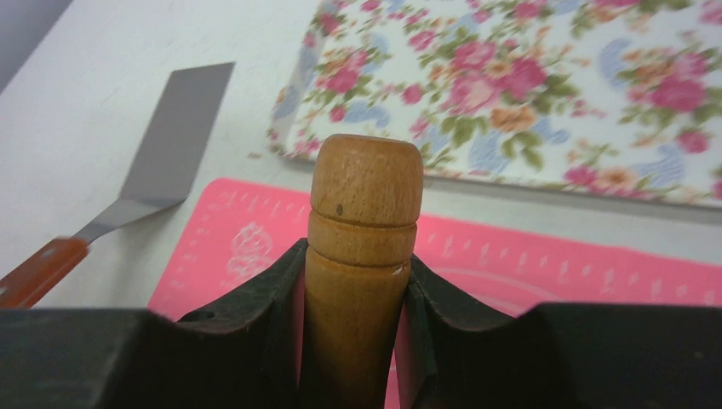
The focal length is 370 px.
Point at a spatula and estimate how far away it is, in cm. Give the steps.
Location: (161, 175)
Opposite edges: (53, 286), (232, 71)
Size in the image = sqrt((232 - 53)**2 + (286 - 71)**2) = 280 px
Actual size ~ 20.9 cm
Distance from the camera = focal length * actual size / size in the image = 370 * 20.9 / 280 = 27.6 cm
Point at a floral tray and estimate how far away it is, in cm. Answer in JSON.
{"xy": [550, 94], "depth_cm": 22.1}
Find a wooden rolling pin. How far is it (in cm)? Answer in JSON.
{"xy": [367, 187], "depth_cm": 8.5}
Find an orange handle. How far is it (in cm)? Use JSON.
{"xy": [25, 285], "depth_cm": 19.9}
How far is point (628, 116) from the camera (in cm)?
20.1
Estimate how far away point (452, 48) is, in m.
0.257
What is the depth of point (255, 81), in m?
0.309
